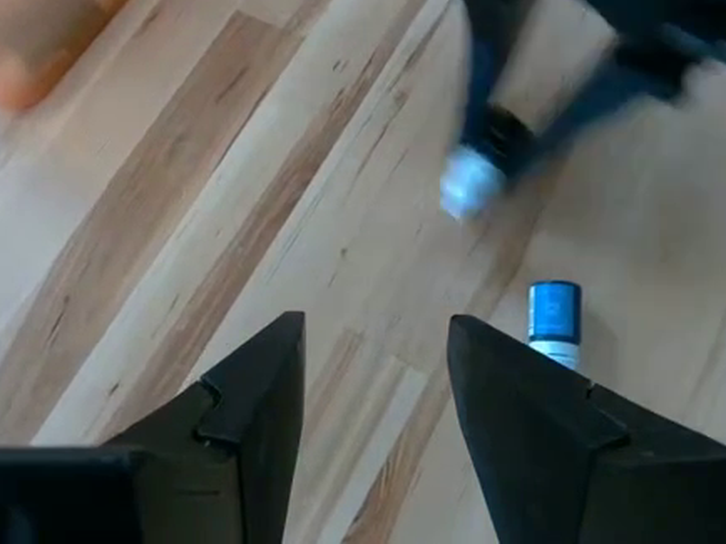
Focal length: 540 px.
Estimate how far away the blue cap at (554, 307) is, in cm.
20.8
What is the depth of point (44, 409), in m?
0.23
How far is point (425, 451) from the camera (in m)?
0.21
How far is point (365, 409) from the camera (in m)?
0.22
